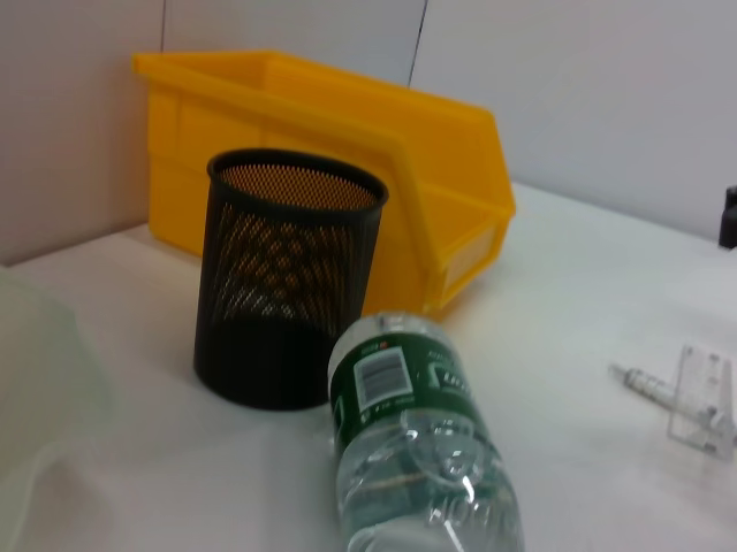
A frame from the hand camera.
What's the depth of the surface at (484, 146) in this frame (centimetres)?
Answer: Its depth is about 46.6 centimetres.
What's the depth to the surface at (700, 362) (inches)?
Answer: 17.8 inches or so.
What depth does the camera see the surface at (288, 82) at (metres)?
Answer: About 0.517 metres from the camera.
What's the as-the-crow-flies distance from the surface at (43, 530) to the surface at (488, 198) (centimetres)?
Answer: It's about 33.5 centimetres.
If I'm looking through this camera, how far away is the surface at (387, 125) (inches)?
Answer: I'd estimate 19.3 inches.
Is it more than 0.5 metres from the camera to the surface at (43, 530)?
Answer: No.
